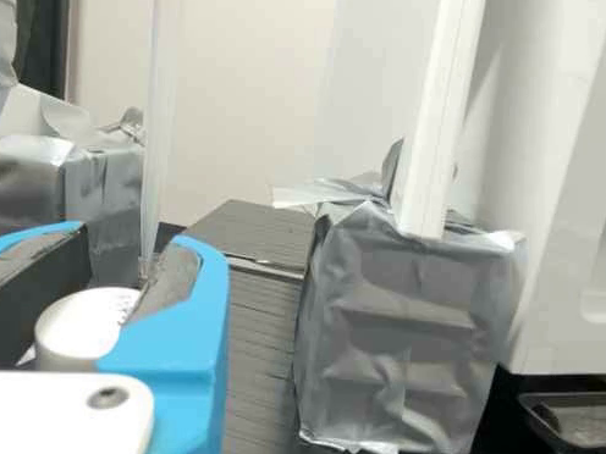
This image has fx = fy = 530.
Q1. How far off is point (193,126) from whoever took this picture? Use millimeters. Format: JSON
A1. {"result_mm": 1057}

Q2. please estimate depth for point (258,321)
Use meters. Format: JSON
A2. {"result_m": 0.39}

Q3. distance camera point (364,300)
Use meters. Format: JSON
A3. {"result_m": 0.26}

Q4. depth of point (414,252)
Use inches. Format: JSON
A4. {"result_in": 10}

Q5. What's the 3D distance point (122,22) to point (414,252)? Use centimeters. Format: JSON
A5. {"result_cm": 101}

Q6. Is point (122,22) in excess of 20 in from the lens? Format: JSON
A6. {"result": true}

